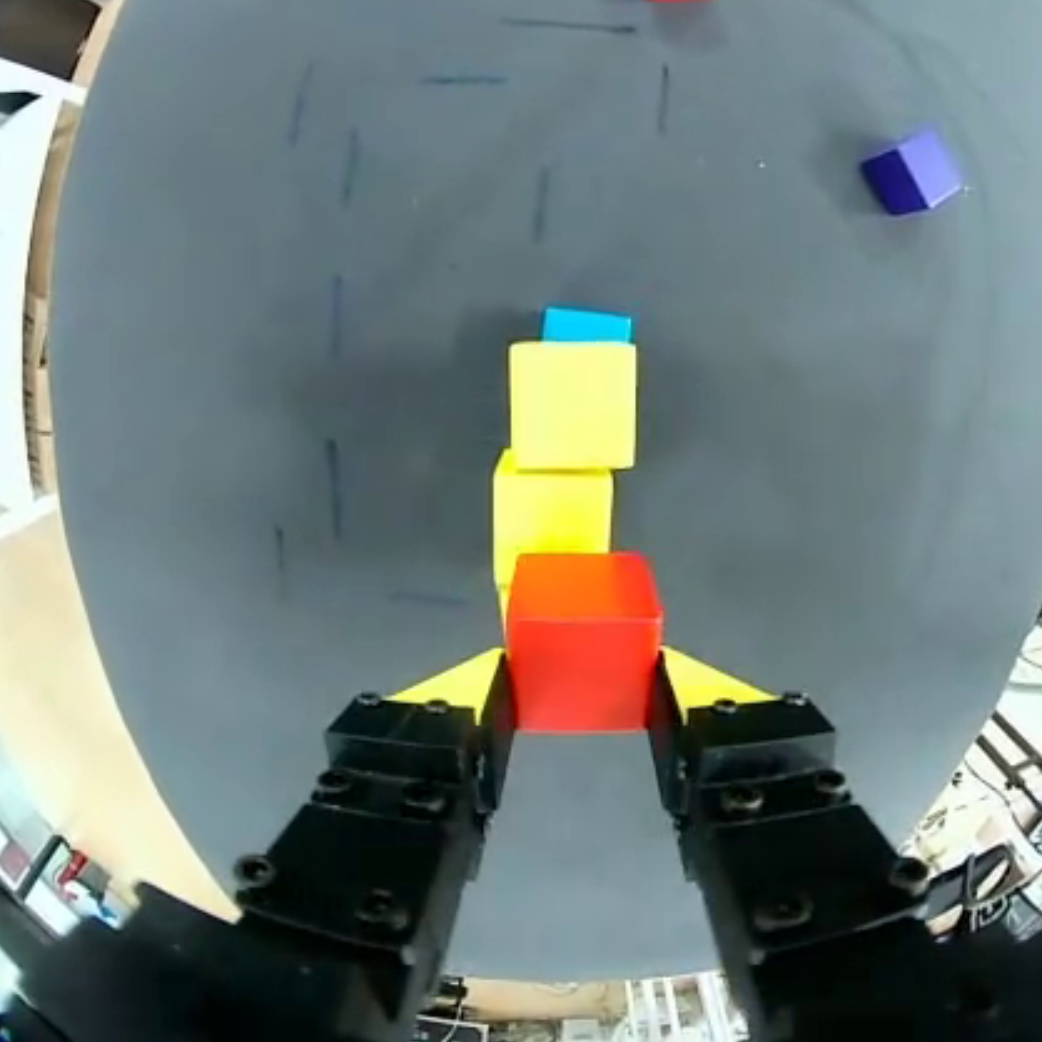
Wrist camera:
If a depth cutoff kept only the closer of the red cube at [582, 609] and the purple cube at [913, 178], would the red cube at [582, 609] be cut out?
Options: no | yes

no

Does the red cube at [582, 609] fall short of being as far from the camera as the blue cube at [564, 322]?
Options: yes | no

yes

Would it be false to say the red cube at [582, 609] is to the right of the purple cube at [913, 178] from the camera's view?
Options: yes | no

yes

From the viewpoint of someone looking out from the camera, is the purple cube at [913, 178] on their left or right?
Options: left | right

right

